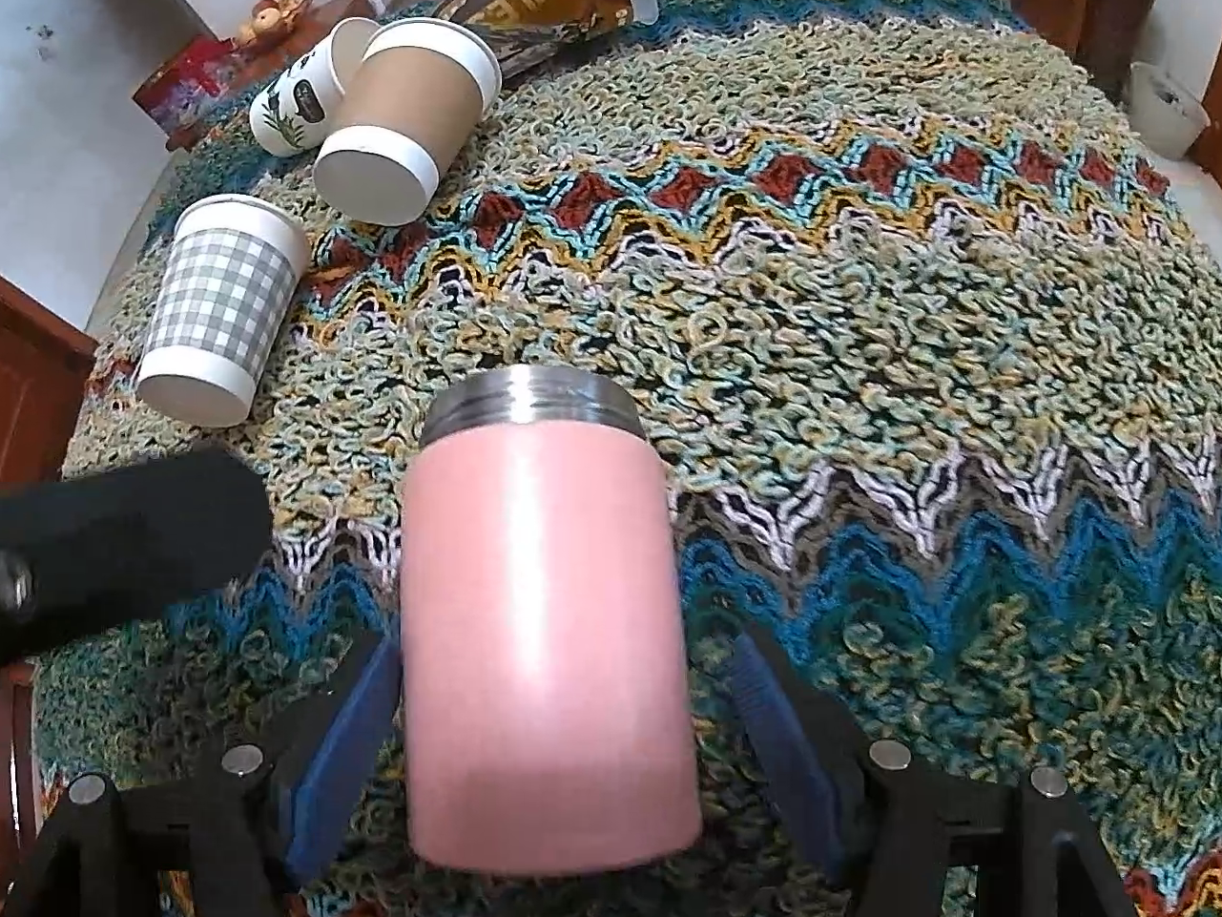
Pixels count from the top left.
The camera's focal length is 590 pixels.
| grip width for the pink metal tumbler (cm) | 5.6 |
